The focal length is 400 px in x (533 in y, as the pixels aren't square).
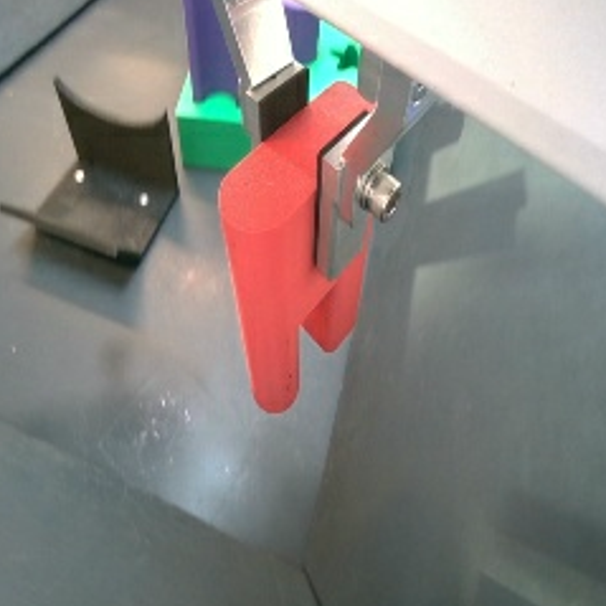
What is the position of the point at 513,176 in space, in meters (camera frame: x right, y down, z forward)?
(0.157, -0.071, 0.298)

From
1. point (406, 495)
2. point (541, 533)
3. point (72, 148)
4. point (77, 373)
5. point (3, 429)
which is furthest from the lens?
point (72, 148)

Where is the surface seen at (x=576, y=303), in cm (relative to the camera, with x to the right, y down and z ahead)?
(14.6, 0.0, 21.4)

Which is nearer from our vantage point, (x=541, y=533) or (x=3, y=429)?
(x=541, y=533)

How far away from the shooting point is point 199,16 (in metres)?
0.363

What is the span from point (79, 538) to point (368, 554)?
0.162 meters

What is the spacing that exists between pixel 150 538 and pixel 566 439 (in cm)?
22.5

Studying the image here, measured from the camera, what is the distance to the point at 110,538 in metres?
0.222

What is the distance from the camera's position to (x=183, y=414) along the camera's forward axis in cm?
30.5

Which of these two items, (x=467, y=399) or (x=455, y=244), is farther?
(x=455, y=244)

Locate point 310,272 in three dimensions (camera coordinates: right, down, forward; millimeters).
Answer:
(3, -8, 143)

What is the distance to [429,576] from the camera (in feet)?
0.642

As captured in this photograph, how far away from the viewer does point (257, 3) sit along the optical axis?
0.394 ft

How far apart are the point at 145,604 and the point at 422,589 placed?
5.42 inches

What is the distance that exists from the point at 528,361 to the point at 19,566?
0.899ft

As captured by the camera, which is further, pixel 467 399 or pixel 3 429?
pixel 3 429

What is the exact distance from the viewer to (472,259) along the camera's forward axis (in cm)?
28.4

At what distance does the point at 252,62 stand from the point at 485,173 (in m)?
0.260

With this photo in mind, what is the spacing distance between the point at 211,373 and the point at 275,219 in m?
0.227

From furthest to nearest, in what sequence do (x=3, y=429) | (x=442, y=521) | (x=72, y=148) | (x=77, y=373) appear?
(x=72, y=148), (x=77, y=373), (x=3, y=429), (x=442, y=521)

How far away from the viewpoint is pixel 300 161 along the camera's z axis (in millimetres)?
124

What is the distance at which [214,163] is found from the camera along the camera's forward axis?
436 millimetres

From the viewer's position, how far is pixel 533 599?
0.163 metres
